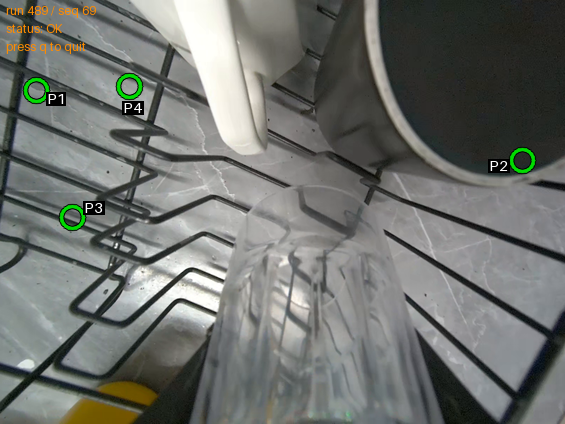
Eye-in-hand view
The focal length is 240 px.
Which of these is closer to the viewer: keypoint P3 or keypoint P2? Keypoint P2
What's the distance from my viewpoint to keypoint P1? About 0.181 metres
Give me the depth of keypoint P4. About 0.175 metres
